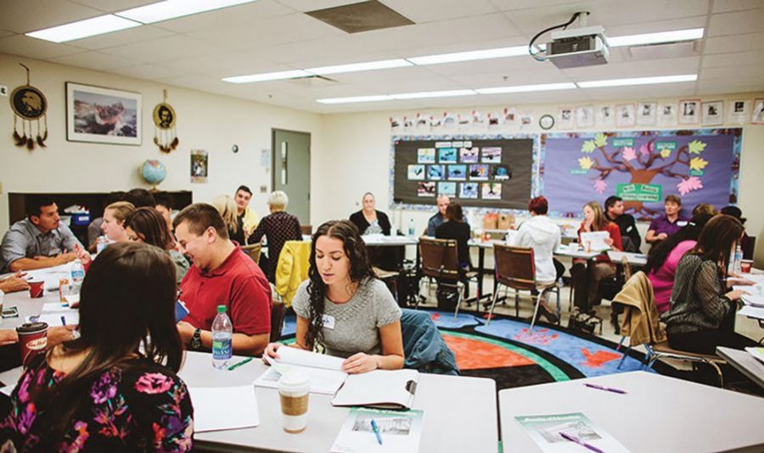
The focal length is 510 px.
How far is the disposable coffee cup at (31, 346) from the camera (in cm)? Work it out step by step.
Endpoints: (25, 323), (25, 365)
Physical span ≈ 15.8 cm
Span in the image = 365 - 323 = 42 px
Distance = focal length × physical span / span in the image = 510 × 15.8 / 42 = 191.9 cm
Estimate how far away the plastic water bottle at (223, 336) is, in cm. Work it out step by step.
Endpoints: (221, 304), (221, 369)
Physical span ≈ 25.2 cm
Span in the image = 369 - 304 = 65 px
Distance = focal length × physical span / span in the image = 510 × 25.2 / 65 = 197.7 cm
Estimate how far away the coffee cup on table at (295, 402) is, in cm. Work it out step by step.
Endpoints: (293, 371), (293, 433)
Physical span ≈ 18.4 cm
Span in the image = 433 - 371 = 62 px
Distance = focal length × physical span / span in the image = 510 × 18.4 / 62 = 151.4 cm
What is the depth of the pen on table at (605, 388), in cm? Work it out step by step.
Endpoints: (583, 384), (627, 393)
Physical span ≈ 16.1 cm
Span in the image = √((627 - 583)² + (393 - 384)²) = 45 px
Distance = focal length × physical span / span in the image = 510 × 16.1 / 45 = 182.5 cm
